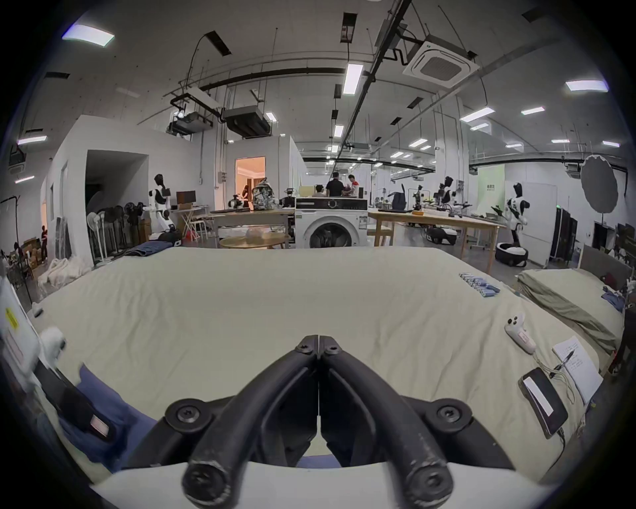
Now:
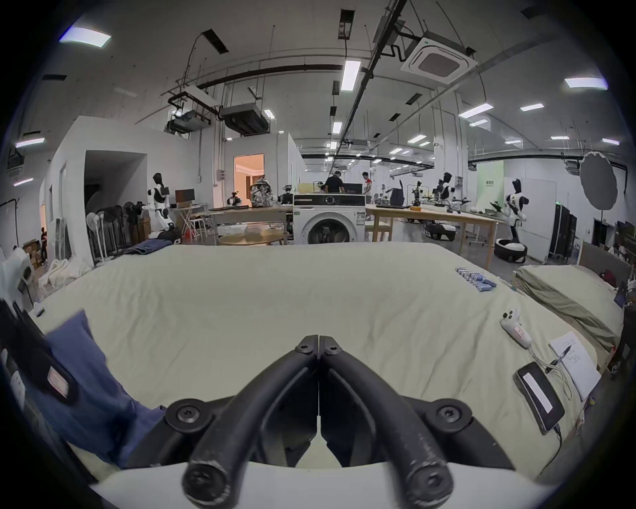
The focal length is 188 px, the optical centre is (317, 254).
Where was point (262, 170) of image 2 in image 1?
[263, 172]
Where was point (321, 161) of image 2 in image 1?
[322, 164]
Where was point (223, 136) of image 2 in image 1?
[224, 138]
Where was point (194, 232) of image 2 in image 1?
[195, 234]
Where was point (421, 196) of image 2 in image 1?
[422, 200]
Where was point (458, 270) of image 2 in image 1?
[462, 275]
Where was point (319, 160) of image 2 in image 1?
[320, 164]
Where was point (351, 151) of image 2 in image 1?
[352, 154]
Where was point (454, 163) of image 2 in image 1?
[455, 167]
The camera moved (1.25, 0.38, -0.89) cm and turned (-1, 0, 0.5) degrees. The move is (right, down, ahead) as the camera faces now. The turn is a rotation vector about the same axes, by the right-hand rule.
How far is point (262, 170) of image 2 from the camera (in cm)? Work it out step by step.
Match in image 1: (263, 172)
Lens distortion: too large to triangulate
Depth by eye ≈ 611.0 cm
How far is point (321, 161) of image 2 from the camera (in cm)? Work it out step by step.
Match in image 1: (322, 164)
Lens distortion: too large to triangulate
Depth by eye ≈ 780.9 cm
